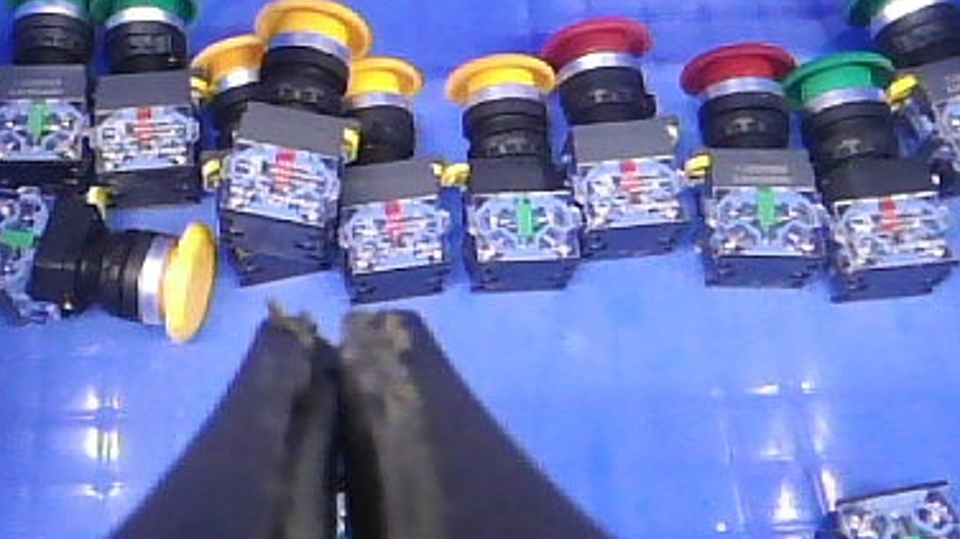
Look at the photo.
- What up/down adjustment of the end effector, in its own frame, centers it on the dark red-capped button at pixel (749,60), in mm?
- 59 millimetres down
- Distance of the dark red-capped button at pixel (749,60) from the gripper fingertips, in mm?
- 340 millimetres
